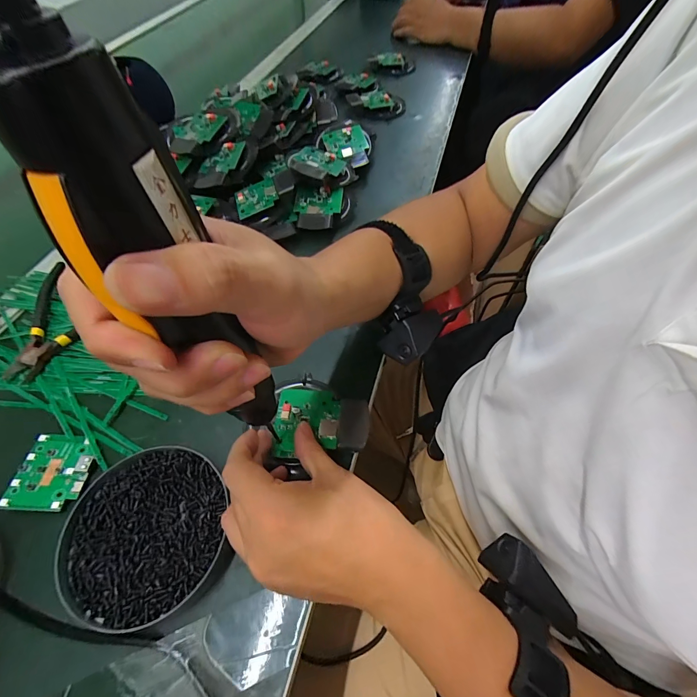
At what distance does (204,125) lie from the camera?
467 mm

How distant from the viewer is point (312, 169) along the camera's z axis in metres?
0.435

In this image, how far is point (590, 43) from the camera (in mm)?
748

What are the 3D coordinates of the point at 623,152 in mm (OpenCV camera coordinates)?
(163, -115, 203)

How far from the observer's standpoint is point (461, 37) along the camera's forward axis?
2.649 feet

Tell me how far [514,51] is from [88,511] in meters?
1.077

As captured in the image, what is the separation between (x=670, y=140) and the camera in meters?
0.180

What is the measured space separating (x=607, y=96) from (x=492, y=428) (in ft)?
0.810

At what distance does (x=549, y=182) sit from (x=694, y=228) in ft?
0.385

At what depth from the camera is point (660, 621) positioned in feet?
0.596

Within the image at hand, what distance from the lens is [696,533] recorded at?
0.158 metres

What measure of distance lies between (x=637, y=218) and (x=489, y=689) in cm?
27.4

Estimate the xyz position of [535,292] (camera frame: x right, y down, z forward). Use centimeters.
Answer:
(14.4, -4.3, 26.3)

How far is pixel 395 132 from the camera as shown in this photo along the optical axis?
582 mm

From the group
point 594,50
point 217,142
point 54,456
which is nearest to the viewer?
point 54,456

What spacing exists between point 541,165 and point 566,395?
0.170m

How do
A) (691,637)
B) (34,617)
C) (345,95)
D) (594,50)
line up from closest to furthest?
(691,637) < (34,617) < (345,95) < (594,50)

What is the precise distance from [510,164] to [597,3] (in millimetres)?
790

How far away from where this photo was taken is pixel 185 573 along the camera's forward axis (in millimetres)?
225

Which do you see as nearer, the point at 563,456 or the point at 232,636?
the point at 232,636

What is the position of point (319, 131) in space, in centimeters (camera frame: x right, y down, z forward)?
(-4.5, -33.3, 53.7)

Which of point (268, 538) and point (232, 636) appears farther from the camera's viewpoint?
point (232, 636)

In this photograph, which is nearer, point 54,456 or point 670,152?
point 670,152
